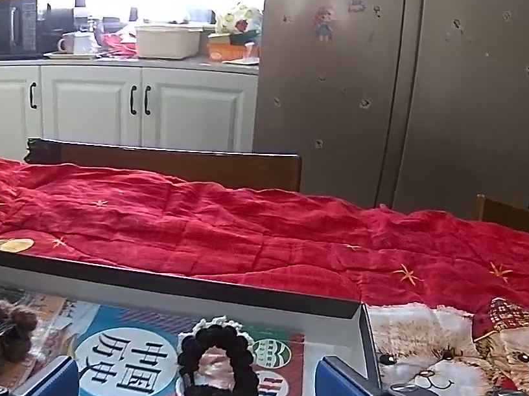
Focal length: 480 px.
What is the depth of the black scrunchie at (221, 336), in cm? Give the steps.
True size ≈ 4.3 cm
Edges: (183, 380), (251, 368)
Size in pixels = √((251 − 183)² + (380 − 368)²) = 69 px
Distance = focal length × true size / size in pixels = 480 × 4.3 / 69 = 29.9 cm
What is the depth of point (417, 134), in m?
1.27
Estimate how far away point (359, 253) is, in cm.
47.9
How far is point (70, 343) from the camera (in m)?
0.33
